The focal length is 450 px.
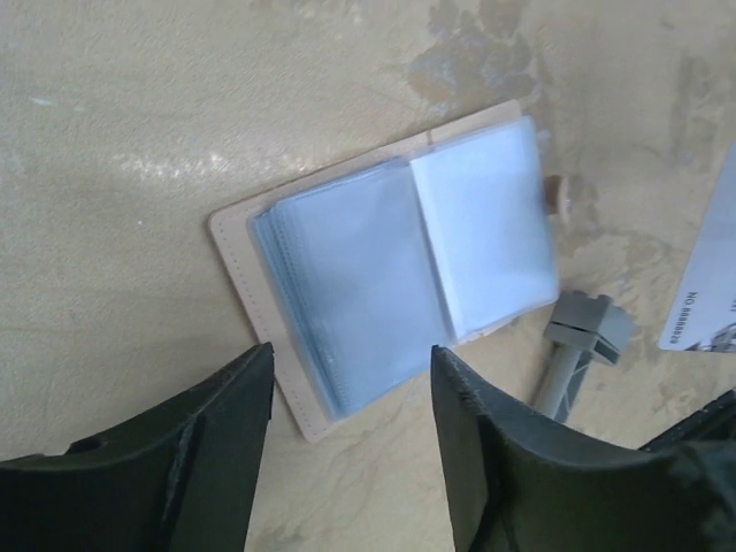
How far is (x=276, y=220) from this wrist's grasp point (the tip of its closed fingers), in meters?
0.055

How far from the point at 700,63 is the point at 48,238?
40.6 cm

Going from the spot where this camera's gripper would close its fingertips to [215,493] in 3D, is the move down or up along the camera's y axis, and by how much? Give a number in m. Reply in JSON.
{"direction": "down", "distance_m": 0.020}

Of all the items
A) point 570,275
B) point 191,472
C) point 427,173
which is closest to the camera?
point 191,472

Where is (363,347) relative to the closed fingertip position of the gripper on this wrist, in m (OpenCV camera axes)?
(0.003, 0.004, 0.038)

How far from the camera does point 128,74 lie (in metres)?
0.140

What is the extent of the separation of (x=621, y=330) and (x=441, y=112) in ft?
0.532

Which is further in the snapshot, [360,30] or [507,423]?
[360,30]

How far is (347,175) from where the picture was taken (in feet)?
0.606

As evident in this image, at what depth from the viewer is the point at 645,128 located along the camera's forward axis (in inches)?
11.57

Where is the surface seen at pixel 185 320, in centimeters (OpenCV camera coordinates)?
(-6.8, 1.4, 16.0)

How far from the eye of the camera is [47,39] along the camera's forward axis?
0.128 metres

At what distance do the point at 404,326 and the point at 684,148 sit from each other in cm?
27.6

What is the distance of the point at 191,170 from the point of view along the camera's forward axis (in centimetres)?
15.3

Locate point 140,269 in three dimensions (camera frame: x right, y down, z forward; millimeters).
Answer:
(-79, -3, 150)

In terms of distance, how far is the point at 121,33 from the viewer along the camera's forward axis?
0.137 metres

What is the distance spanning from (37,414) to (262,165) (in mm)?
110

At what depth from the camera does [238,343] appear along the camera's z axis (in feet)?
0.561

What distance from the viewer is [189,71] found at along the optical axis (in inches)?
5.84

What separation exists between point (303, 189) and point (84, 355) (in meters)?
0.095

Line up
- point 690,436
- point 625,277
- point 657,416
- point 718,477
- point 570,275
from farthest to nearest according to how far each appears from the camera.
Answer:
point 690,436
point 657,416
point 625,277
point 570,275
point 718,477

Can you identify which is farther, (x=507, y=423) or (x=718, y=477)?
(x=507, y=423)

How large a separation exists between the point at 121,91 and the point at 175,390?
102 mm

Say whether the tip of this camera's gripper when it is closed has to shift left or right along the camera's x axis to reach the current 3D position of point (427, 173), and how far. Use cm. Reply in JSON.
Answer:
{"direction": "right", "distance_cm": 3.0}

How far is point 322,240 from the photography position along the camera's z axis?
0.170 metres

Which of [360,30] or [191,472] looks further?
[360,30]

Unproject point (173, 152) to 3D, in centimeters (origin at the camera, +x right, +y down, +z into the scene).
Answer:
(-6.8, -4.3, 14.9)
